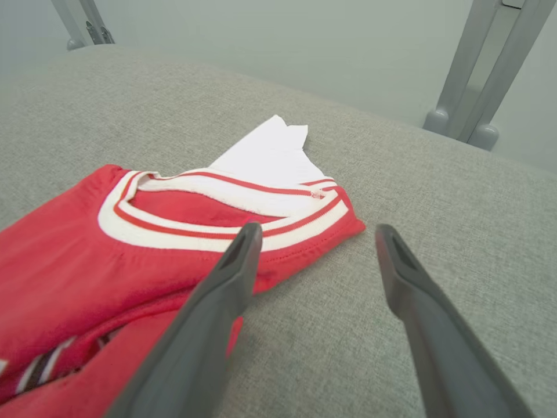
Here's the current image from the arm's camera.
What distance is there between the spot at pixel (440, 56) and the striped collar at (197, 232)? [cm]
50 centimetres
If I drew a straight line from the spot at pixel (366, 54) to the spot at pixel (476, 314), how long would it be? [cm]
50 centimetres
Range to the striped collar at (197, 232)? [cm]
15 centimetres
